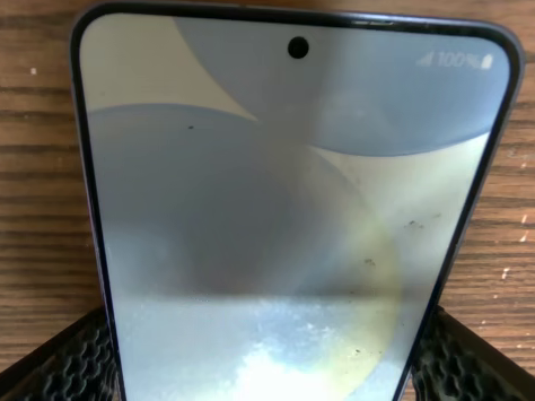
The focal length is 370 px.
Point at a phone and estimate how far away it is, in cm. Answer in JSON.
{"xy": [290, 129], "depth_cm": 6.5}
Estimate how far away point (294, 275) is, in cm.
8.2
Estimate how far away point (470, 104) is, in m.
0.063
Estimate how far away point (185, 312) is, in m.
0.087
